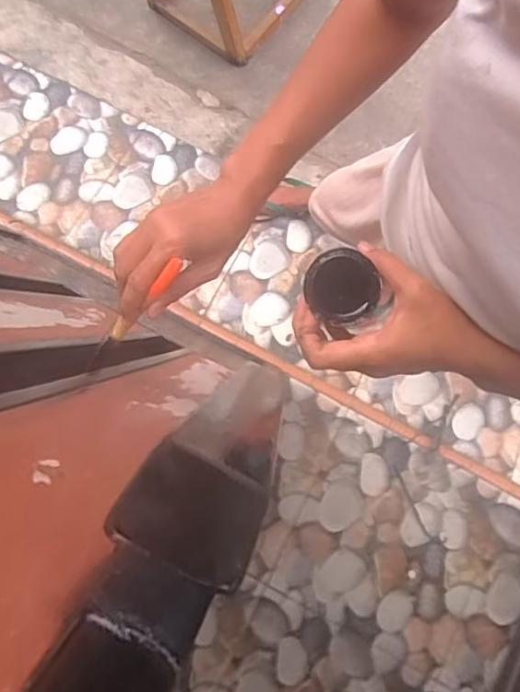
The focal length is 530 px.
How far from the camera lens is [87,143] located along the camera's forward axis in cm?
138.3

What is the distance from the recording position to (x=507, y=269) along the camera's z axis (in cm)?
25.1

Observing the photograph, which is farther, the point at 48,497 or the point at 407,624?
the point at 407,624

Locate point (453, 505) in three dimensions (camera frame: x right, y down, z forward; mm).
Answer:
(440, 318, 1284)

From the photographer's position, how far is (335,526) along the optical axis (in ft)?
4.293

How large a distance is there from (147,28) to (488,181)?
151.2 cm

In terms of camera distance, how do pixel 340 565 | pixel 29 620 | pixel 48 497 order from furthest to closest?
pixel 340 565 > pixel 48 497 > pixel 29 620

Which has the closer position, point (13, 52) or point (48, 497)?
point (48, 497)

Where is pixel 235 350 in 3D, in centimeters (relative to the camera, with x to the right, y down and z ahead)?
(-4.6, -1.9, 125.7)

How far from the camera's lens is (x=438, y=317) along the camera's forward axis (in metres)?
0.383

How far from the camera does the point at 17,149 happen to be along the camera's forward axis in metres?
1.380

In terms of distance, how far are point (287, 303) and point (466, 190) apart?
1.084 meters

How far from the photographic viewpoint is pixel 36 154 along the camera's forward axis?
1378mm

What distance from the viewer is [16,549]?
208 millimetres

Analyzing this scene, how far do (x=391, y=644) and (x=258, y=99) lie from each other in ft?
4.381

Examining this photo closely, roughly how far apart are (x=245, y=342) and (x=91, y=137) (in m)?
0.700

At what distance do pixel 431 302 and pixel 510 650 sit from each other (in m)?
1.183

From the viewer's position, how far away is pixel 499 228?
0.242 meters

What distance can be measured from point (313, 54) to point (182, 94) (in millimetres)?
1166

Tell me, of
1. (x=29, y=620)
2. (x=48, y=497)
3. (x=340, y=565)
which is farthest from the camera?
(x=340, y=565)

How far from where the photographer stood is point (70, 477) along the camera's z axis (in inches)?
10.74

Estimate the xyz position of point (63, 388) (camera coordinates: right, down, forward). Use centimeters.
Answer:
(-13.0, 1.7, 39.4)
